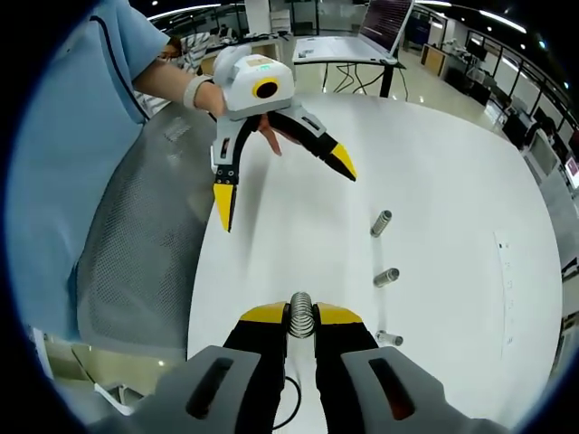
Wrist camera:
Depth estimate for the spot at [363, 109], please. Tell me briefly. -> 16.8 inches or so.
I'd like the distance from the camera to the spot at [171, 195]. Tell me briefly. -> Close to 10.6 inches.
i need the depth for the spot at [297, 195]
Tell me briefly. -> 12.1 inches.
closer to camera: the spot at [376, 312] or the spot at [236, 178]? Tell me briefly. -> Closer: the spot at [236, 178]
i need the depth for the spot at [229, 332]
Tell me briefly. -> Its depth is about 8.6 inches.
